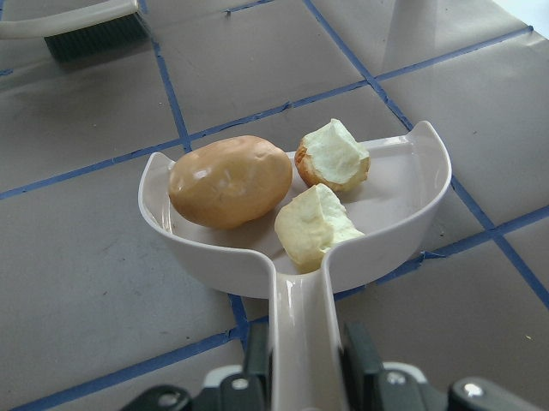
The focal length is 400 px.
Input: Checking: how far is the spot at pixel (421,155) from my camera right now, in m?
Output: 0.283 metres
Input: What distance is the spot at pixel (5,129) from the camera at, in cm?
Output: 50.5 centimetres
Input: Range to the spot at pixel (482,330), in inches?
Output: 12.3 inches
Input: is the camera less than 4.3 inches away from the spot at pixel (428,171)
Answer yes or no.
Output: no
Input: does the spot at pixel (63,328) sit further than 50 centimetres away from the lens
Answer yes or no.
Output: no
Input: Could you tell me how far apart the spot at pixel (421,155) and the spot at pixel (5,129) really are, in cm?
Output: 50.4 centimetres
